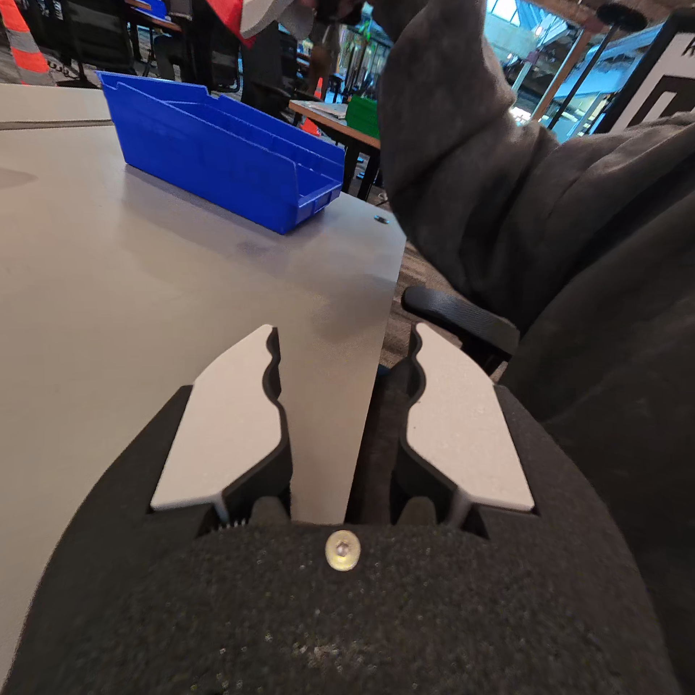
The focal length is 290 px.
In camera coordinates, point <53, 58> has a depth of 2573 mm.
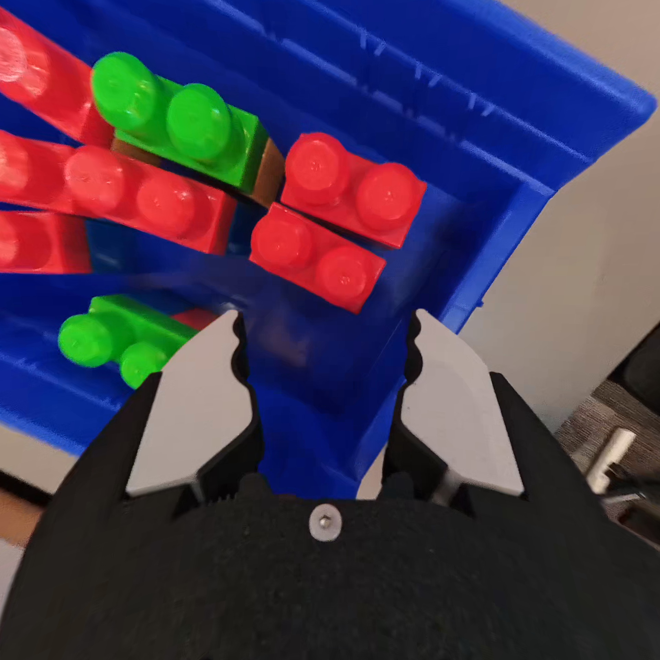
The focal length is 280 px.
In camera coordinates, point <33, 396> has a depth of 132 mm.
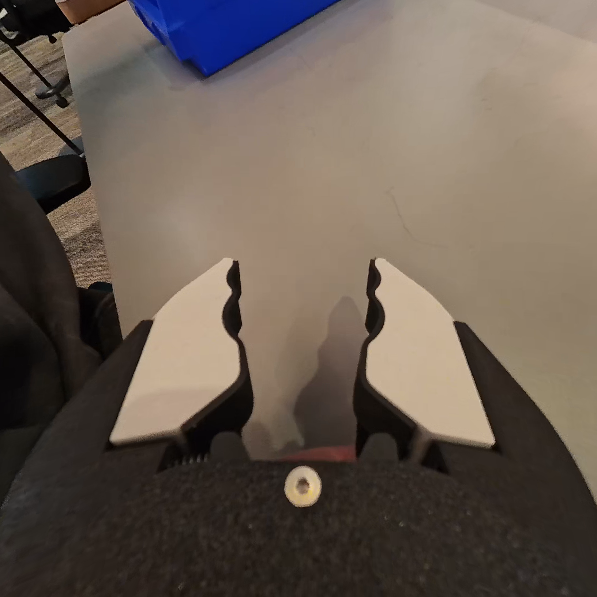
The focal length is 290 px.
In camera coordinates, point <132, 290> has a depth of 223 mm.
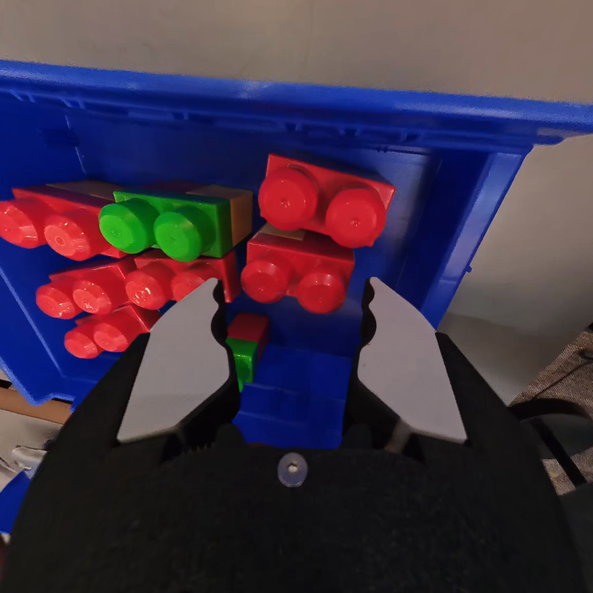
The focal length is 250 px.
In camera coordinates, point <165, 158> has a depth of 183 mm.
